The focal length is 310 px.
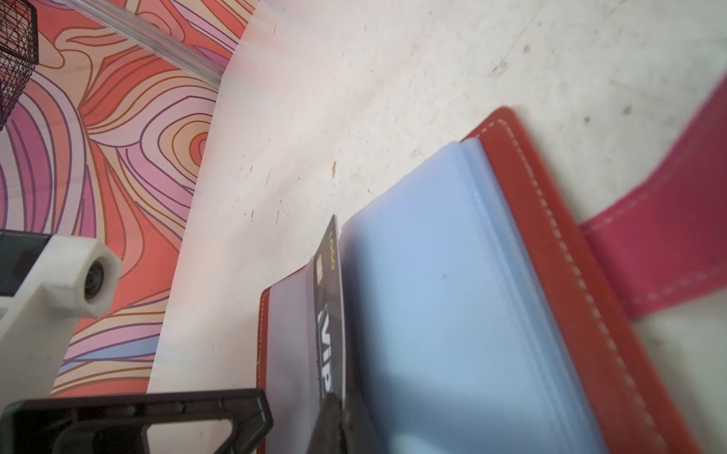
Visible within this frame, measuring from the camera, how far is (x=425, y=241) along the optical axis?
0.10 metres

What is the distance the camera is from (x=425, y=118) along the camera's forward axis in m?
0.13

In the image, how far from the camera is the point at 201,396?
10.9cm

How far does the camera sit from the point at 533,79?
0.10m

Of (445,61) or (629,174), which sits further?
(445,61)

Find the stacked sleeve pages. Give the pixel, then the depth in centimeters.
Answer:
(440, 313), 9.0 centimeters

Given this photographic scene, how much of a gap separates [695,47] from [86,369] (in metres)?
0.64

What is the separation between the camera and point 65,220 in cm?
46.1

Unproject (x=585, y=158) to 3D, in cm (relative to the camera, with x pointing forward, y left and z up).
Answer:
(8.2, -5.5, 1.6)

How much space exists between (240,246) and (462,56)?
222 millimetres

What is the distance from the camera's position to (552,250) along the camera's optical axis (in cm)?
7.5

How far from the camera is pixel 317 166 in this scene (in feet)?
0.64

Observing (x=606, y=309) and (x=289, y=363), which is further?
(x=289, y=363)

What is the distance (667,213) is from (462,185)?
43mm

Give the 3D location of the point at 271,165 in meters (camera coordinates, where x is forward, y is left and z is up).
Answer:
(0.264, 0.081, 0.050)

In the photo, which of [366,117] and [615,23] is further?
[366,117]

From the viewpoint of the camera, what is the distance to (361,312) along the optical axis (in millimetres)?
116
